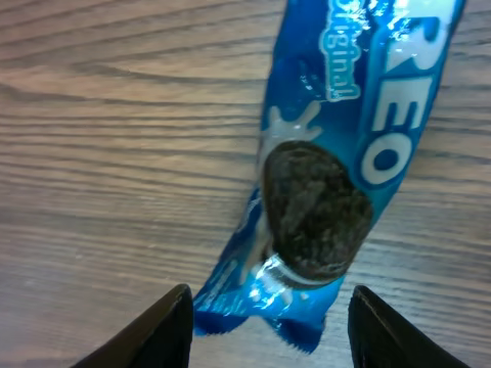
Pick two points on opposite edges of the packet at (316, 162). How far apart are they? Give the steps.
Real span ≈ 4.4 cm
Edges: (260, 145), (397, 187)
Apparent span = √((397 − 260)² + (187 − 145)²) = 143 px
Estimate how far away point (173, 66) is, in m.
0.139
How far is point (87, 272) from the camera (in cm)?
18.1
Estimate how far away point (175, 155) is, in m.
0.149
